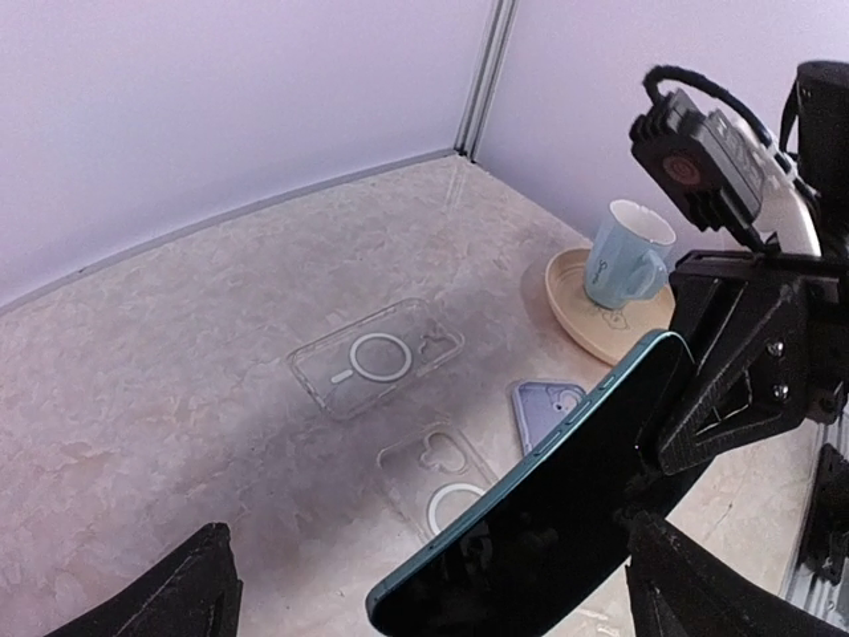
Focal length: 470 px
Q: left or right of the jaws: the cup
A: Right
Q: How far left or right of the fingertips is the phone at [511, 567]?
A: 1.1 inches to the right
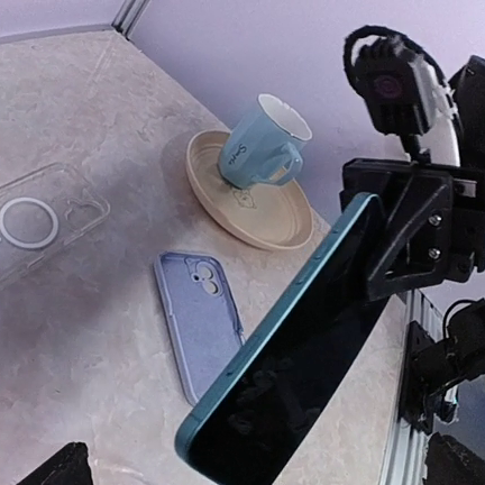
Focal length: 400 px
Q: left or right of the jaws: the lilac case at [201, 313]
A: Left
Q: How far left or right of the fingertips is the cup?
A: 0.4 inches to the right
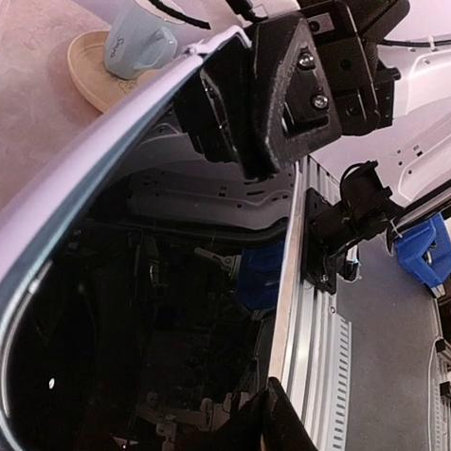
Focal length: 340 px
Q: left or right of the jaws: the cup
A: Left
